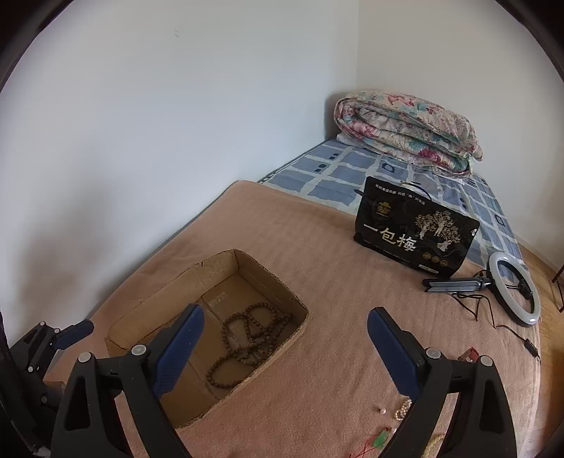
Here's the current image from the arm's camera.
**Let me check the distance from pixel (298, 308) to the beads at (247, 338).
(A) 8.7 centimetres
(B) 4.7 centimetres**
(A) 8.7 centimetres

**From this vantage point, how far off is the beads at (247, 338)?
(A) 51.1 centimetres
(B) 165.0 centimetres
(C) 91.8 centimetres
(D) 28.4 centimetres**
(D) 28.4 centimetres

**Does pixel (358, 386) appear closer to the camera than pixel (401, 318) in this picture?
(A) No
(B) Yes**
(B) Yes

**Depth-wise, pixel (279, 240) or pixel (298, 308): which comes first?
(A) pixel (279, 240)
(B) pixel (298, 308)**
(B) pixel (298, 308)

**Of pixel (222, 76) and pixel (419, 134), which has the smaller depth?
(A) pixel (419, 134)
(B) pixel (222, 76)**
(B) pixel (222, 76)

